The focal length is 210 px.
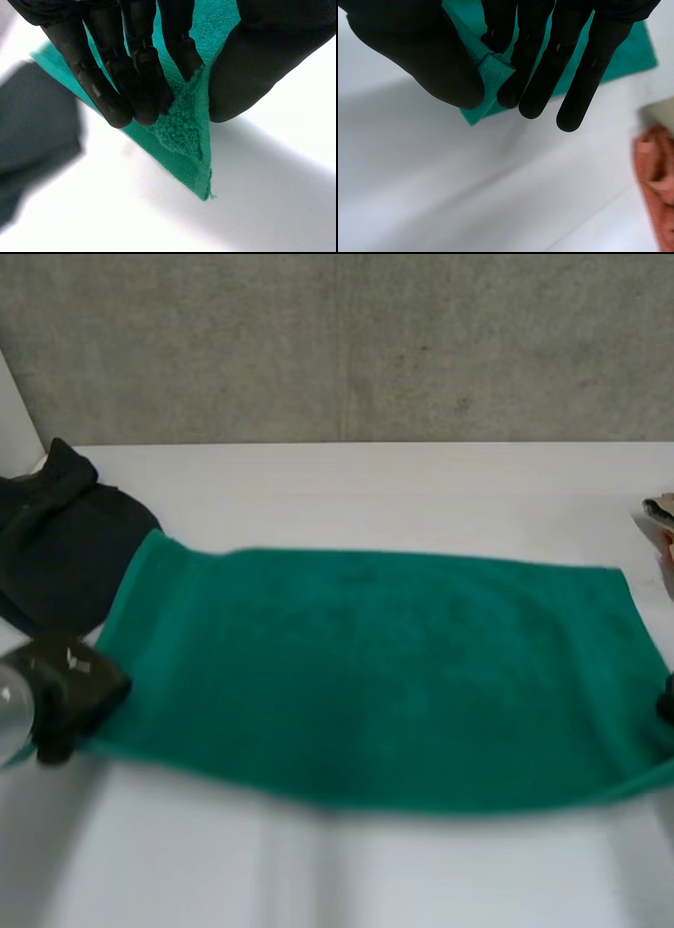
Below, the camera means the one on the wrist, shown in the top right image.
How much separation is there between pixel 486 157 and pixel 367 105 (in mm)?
160

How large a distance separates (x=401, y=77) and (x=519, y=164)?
19.1 cm

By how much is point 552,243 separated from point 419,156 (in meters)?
0.235

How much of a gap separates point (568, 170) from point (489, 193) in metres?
0.123

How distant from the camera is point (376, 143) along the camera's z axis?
9.78 inches

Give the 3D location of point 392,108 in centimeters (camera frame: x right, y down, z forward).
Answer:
(-13.6, -1.9, 25.1)

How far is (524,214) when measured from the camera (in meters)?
0.297

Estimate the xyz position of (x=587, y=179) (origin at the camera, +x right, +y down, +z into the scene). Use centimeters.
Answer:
(13.0, 8.6, 32.2)

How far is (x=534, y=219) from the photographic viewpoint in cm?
30.1

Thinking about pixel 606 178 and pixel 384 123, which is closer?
pixel 384 123

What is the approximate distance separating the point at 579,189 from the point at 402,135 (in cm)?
26.5

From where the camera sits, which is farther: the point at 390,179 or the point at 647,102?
the point at 647,102

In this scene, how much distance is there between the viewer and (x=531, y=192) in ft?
0.980

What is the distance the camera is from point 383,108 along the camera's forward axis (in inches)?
9.83

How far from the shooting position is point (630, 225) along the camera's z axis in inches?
13.65

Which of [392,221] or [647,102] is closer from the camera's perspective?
[392,221]

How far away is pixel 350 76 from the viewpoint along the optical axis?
0.239 metres

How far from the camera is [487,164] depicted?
11.07 inches

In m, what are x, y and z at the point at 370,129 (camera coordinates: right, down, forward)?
(-0.161, 0.007, 0.246)

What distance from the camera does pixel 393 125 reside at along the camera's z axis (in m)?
0.252
